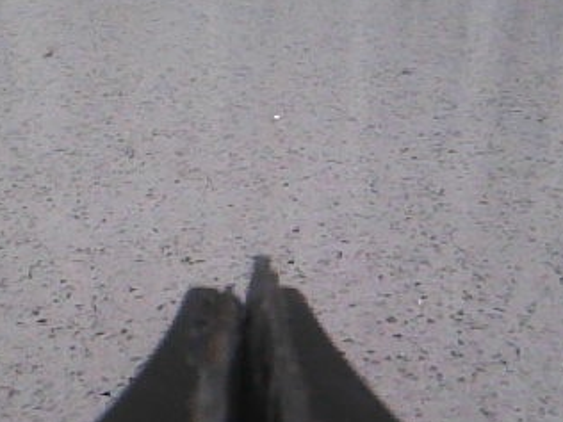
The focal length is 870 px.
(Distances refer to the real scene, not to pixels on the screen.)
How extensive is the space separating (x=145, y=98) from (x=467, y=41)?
0.186 m

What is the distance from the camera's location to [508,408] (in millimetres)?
227

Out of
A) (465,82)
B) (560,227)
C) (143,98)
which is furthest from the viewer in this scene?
(465,82)

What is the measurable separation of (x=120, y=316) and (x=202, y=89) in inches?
6.85

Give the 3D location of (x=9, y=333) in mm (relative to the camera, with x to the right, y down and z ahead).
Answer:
(-76, 34, 244)

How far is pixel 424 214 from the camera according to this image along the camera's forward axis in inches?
12.14

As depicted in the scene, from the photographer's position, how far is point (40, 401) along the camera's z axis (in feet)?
0.727

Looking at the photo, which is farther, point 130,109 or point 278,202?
point 130,109

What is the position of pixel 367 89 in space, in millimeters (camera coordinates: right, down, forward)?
(41, -57, 409)

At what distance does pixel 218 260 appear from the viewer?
0.916ft

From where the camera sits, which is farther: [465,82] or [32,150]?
[465,82]

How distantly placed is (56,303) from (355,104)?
185 millimetres

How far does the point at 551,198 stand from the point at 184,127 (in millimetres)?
148

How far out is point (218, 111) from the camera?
0.381 meters

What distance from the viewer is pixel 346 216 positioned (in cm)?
30.6

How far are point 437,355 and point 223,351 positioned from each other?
5.98 inches

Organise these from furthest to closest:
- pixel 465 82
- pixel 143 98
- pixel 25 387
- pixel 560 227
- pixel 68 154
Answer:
pixel 465 82 > pixel 143 98 > pixel 68 154 > pixel 560 227 > pixel 25 387

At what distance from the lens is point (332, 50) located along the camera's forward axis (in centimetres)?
45.5

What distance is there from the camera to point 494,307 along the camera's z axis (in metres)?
0.263

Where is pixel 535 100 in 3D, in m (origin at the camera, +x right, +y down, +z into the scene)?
(0.115, -0.051, 0.401)

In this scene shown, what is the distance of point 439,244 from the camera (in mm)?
291

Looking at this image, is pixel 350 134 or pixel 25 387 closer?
pixel 25 387

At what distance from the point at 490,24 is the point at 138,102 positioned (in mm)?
224
